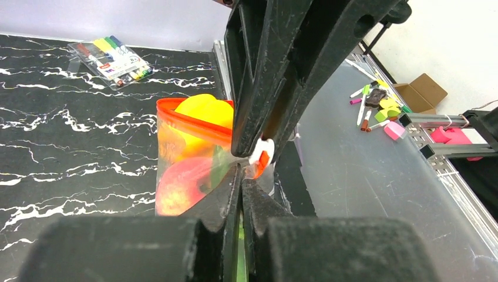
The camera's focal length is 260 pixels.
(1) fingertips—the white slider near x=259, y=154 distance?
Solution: 2.5 cm.
